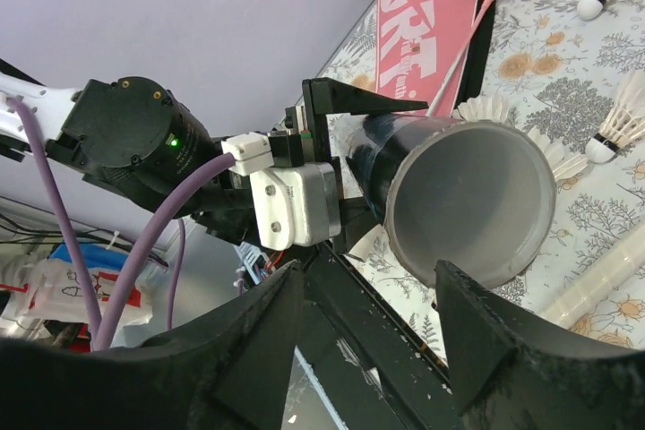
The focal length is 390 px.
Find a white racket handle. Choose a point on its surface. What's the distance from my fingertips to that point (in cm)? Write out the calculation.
Where the fingertips would meet: at (368, 267), depth ≈ 14.9 cm
White racket handle: at (616, 266), depth ≈ 32.4 cm
Forward = object depth - fingertip depth = 32.4 - 14.9 = 17.5 cm
Right of the fingertips ≈ 20.8 cm
Down from the fingertips ≈ 2.1 cm
Distance = sqrt(forward^2 + right^2 + down^2) = sqrt(17.5^2 + 20.8^2 + 2.1^2) = 27.3 cm
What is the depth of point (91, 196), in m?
0.72
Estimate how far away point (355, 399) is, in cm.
44.1
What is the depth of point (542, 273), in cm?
37.9
